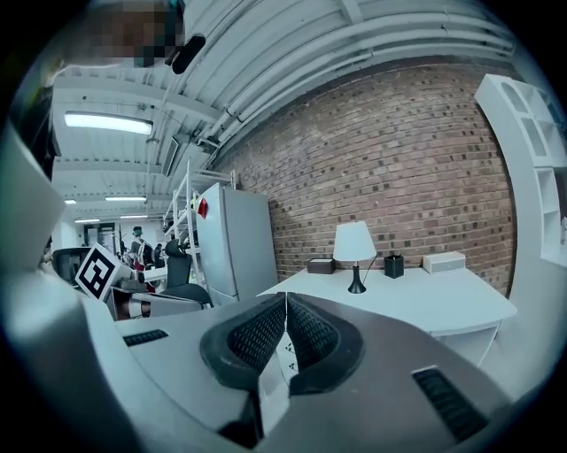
| the lamp at <354, 248> range from camera | 56.6 cm. |
| the point at <260, 202> observed depth | 123.1 cm. |
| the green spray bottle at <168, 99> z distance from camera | Not in view. |
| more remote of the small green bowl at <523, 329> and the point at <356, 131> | No small green bowl visible. |
| front-most of the point at <204, 274>, the point at <343, 150> | The point at <343, 150>. |
